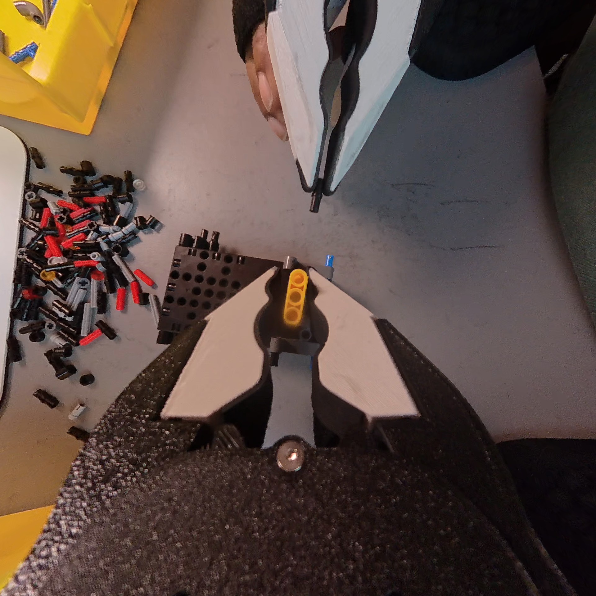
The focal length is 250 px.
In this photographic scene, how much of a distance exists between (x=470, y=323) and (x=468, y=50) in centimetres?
20.9

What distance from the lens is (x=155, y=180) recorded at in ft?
0.637

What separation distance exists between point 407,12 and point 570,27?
0.239 meters

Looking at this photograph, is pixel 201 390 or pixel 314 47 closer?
pixel 201 390

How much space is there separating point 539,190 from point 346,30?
18.6cm

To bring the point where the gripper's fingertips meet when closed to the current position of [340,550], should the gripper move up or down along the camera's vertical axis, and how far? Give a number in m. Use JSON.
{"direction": "down", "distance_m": 0.055}

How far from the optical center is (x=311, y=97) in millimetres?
106

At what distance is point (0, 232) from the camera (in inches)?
7.20

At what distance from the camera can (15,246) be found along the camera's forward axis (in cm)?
18.2

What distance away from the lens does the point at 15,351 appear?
0.174 meters

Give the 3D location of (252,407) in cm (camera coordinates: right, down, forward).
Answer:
(-1.3, 3.0, 6.9)

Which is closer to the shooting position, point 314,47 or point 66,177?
point 314,47

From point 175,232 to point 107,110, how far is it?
116 millimetres

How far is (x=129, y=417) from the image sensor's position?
0.206ft

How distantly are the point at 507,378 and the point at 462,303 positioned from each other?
0.062 meters

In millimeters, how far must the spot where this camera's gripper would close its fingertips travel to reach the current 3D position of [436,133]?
171

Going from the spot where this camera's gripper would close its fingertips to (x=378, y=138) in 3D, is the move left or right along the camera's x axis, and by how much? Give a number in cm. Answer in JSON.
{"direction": "right", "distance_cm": 6.5}

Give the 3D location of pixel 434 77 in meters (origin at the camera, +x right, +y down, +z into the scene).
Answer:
(0.113, -0.183, 0.207)

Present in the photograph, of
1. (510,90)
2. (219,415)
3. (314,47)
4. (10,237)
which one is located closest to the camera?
(219,415)

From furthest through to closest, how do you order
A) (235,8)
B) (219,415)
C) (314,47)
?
(235,8)
(314,47)
(219,415)

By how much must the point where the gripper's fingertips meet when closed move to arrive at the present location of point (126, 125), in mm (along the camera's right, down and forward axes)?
(-136, -122, 45)

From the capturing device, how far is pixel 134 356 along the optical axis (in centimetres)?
18.0

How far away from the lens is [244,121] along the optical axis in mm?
201

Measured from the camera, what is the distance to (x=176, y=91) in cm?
20.2

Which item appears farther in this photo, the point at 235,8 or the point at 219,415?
the point at 235,8

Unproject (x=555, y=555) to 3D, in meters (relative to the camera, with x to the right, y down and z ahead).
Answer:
(0.155, 0.155, 0.151)
